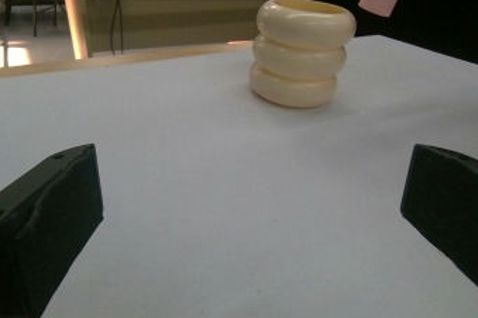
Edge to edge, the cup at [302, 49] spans 10 cm.
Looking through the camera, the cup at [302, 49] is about 30 cm away.
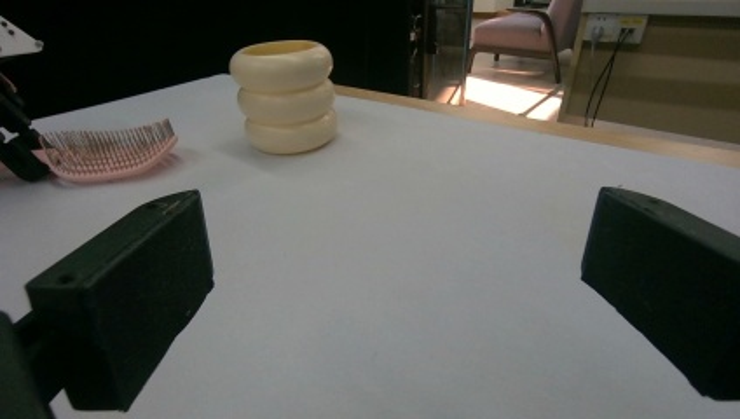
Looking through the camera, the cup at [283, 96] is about 37 cm away.
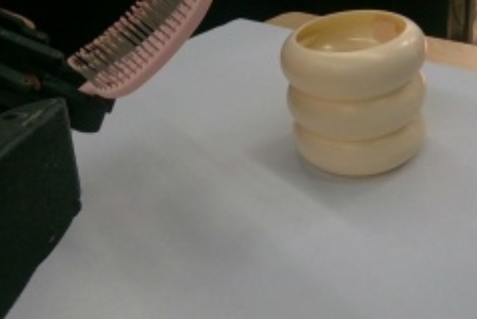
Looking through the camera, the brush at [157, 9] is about 25 cm away.
